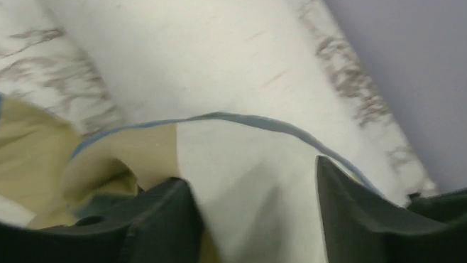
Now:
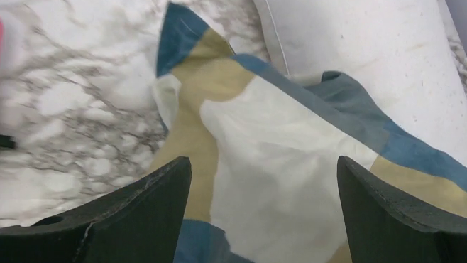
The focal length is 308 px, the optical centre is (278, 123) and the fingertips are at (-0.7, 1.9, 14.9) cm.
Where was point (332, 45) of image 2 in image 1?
[175, 99]
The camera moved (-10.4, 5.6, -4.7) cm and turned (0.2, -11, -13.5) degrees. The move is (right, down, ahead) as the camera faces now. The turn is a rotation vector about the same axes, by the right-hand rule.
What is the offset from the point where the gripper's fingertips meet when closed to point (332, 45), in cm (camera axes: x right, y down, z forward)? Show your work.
Same point in image 1: (175, 99)
Lens distortion: small
With the camera's turn undone = (175, 99) rotated by (-0.2, 11, 13.5) degrees = (245, 85)
Parallax in x = 245 - 332 = -87 px
Pixels from centre = 245 - 278 = -33 px
Depth = (focal length * move right - pixels from centre * move ahead) / parallax = (308 * (-10.4) - (-33) * (-4.7)) / (-87) = (-3203.2 - 155.1) / (-87) = -3358.3 / (-87) = 38.6 cm
Right of the camera = (x - centre x) * depth / focal length = (332 - 278) * 38.6 / 308 = 6.8 cm
Down from the camera = (y - centre y) * depth / focal length = (45 - 123) * 38.6 / 308 = -9.8 cm
From the fingertips = (right, down, depth) - fingertips = (6.8, -9.8, 38.6) - (-0.7, 1.9, 14.9) = (7.5, -11.7, 23.7) cm
Between the fingers? no
